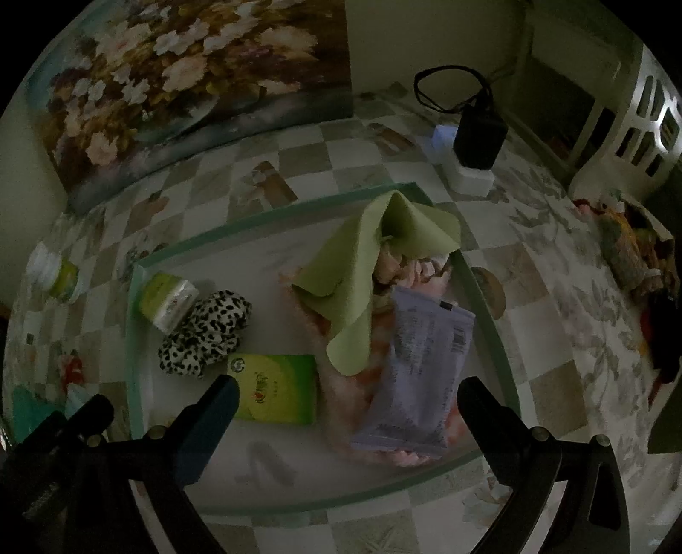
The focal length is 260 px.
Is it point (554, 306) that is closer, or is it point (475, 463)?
point (475, 463)

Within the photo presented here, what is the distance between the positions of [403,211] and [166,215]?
0.974 feet

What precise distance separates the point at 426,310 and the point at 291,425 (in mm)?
125

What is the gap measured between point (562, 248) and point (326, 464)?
34.0cm

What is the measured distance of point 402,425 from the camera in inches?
5.24

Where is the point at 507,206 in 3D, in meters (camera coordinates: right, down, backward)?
(0.196, -0.113, -0.259)

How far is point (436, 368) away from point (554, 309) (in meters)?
0.167

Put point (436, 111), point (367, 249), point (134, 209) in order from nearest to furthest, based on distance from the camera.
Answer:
point (367, 249) → point (134, 209) → point (436, 111)

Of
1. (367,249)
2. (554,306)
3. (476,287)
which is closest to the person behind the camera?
(367,249)

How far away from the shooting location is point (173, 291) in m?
0.176

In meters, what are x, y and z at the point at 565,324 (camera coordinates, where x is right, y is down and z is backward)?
(0.224, 0.025, -0.196)

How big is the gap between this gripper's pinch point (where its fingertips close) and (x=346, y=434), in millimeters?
51

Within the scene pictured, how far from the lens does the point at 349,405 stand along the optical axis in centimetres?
14.6

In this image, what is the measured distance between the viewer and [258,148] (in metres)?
0.311

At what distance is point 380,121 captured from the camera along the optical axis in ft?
1.083

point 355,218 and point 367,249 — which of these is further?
point 355,218

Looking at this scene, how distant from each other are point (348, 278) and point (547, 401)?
206 mm

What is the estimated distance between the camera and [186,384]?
0.186 metres

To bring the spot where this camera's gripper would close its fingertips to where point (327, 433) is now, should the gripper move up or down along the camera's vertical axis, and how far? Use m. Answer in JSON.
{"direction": "down", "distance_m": 0.057}

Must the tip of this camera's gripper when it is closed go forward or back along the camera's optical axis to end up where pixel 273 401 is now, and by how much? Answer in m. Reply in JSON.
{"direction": "forward", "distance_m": 0.029}

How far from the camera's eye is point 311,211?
23.3 cm

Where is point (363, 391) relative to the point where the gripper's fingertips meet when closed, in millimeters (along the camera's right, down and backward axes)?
(10, 17, -19)

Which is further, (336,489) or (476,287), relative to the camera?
(476,287)

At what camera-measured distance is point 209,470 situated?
0.157m

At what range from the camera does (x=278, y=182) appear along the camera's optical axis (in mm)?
274

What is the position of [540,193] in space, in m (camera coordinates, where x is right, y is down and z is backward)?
(0.277, -0.152, -0.273)

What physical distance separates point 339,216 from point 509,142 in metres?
0.356
